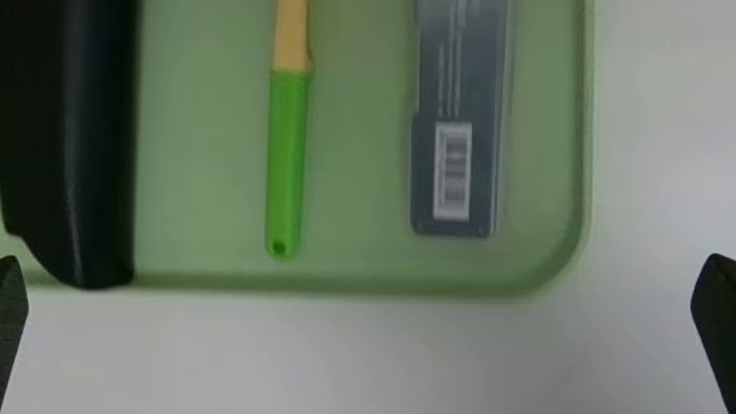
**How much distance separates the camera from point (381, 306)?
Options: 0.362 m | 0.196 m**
0.362 m

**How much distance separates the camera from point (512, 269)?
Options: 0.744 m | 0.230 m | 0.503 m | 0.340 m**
0.340 m

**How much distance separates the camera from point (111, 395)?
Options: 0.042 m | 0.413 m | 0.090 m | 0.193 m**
0.413 m

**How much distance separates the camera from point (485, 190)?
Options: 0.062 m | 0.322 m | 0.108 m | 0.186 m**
0.322 m

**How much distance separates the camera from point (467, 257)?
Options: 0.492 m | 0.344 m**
0.344 m

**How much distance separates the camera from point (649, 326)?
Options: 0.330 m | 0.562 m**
0.330 m

